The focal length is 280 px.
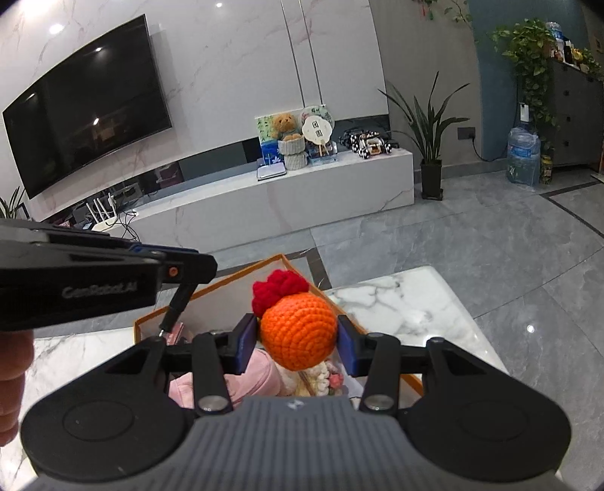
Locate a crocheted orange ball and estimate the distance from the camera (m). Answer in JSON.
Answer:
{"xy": [298, 331], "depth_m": 0.117}

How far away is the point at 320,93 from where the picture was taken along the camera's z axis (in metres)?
1.39

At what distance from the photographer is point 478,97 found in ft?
4.77

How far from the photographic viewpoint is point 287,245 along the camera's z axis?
1.43 m

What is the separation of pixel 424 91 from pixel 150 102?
160.0 centimetres

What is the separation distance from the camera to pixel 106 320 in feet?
3.87

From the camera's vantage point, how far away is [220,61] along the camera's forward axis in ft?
4.00

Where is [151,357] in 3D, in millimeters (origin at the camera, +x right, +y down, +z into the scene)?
(-45, 32, 76)

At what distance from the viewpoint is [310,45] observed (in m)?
1.23

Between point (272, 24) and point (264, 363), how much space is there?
5.280 feet

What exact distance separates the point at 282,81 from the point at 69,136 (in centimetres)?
130.0

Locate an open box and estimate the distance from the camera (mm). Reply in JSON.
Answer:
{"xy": [227, 281], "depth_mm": 349}

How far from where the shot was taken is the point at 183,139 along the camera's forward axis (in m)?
1.42

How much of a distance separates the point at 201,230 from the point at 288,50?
1097mm

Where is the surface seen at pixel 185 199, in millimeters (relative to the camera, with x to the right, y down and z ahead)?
(-600, -298, 1425)

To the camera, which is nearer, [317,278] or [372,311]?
[372,311]

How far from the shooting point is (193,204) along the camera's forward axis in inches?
53.89

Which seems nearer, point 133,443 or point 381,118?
point 133,443

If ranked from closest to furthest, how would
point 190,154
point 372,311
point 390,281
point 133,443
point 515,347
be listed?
1. point 133,443
2. point 372,311
3. point 390,281
4. point 515,347
5. point 190,154

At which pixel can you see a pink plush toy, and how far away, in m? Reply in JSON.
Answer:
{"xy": [257, 378], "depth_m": 0.227}
